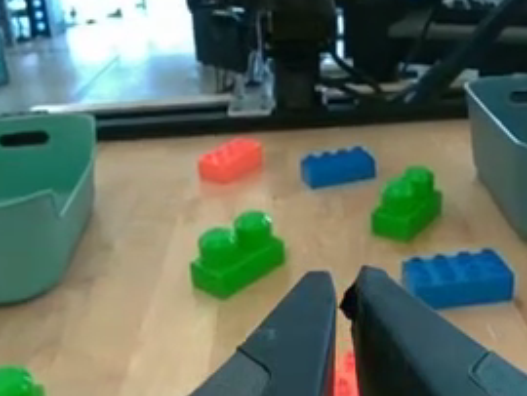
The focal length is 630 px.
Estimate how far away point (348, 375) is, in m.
0.311
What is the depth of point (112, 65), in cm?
502.5
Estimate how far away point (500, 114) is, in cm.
59.2
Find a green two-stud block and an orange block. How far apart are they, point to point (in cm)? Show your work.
Green two-stud block: at (6, 395), depth ~ 29.2 cm
Orange block: at (235, 157), depth ~ 61.1 cm
Offset across the image ~ 15.6 cm
Depth offset = 61.1 - 29.2 = 31.9 cm
Distance = sqrt(offset across the image**2 + depth offset**2) = sqrt(15.6**2 + 31.9**2) = 35.5 cm
